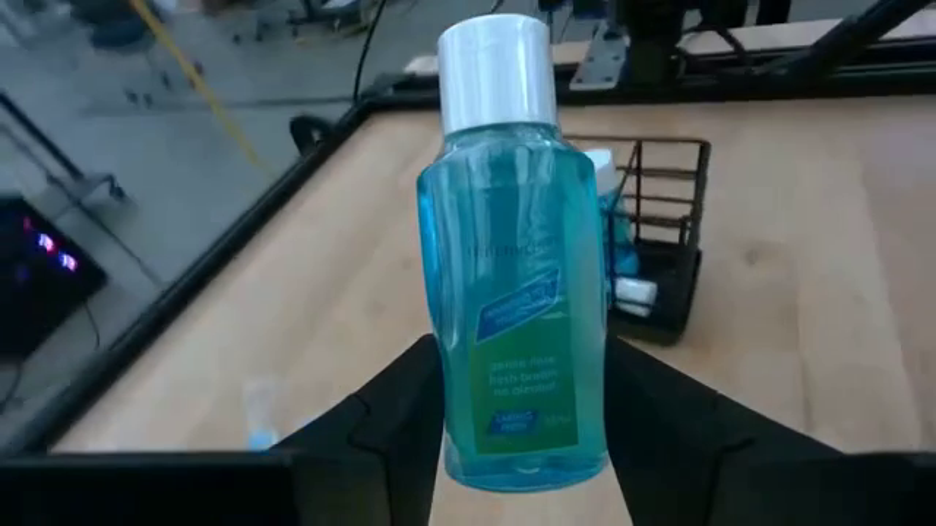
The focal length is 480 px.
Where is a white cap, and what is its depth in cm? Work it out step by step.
Pixel: (495, 57)
Opposite edges: (440, 76), (552, 67)
Apparent span = √((552 - 440)² + (76 - 67)²) = 112 px
True span ≈ 2.3 cm
Distance from the camera = focal length × true span / apparent span = 480 × 2.3 / 112 = 9.9 cm
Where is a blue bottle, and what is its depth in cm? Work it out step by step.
Pixel: (508, 211)
Opposite edges: (424, 261), (600, 244)
Apparent span = √((600 - 424)² + (261 - 244)²) = 177 px
True span ≈ 3.5 cm
Distance from the camera = focal length × true span / apparent span = 480 × 3.5 / 177 = 9.5 cm
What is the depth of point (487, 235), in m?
0.09
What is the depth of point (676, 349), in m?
0.29
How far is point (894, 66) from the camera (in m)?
0.41
